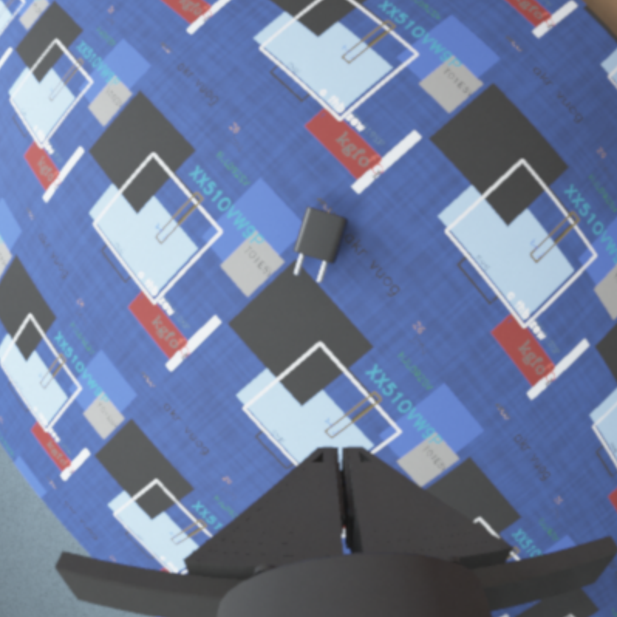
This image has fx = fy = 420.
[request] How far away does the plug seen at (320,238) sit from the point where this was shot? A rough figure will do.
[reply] roughly 0.31 m
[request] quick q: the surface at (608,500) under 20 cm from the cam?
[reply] no
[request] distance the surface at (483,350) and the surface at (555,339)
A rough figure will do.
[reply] roughly 0.07 m
